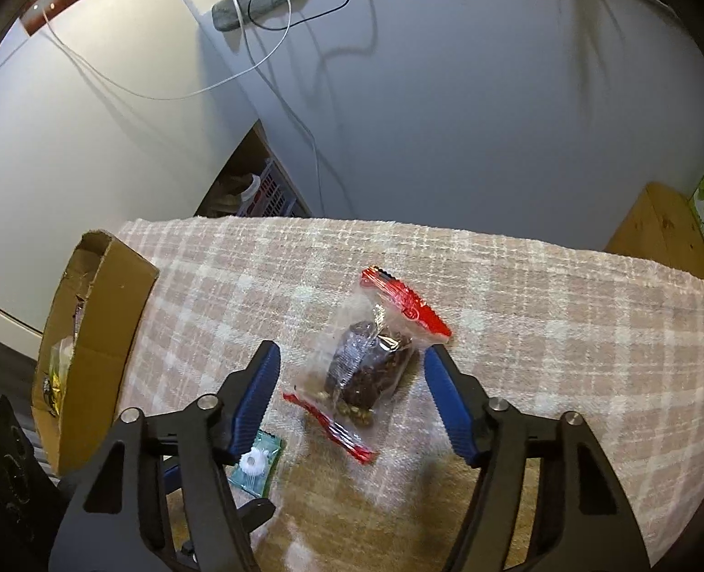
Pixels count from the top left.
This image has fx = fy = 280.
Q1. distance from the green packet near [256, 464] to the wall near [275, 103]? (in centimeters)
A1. 66.7 centimeters

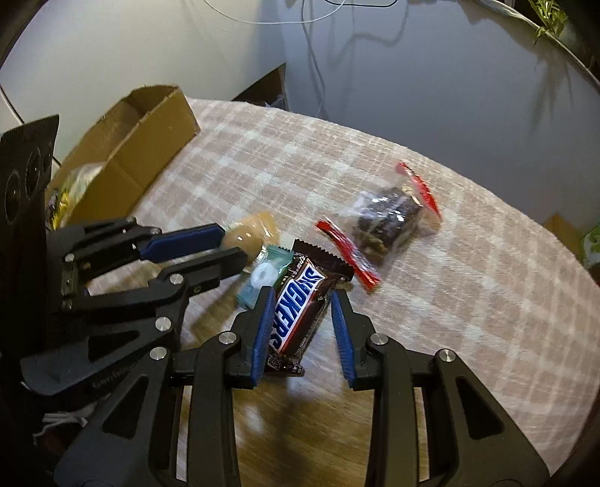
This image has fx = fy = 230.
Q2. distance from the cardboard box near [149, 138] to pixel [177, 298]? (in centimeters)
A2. 17.3 centimeters

